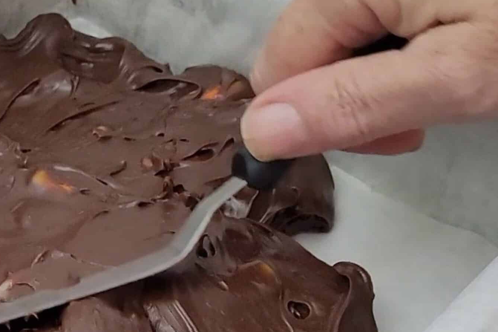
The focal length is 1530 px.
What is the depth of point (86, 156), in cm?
45.5
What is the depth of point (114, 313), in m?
0.401
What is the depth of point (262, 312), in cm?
41.6
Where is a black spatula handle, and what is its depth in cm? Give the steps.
Position in the image: (278, 168)
Opposite edges: (246, 182), (396, 35)
Apparent size = √((396 − 246)² + (182 − 35)²) = 210 px
Actual size ≈ 5.6 cm
Depth = focal length × actual size / apparent size = 1530 × 5.6 / 210 = 40.8 cm
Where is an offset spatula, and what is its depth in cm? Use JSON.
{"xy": [105, 276], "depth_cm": 40.8}
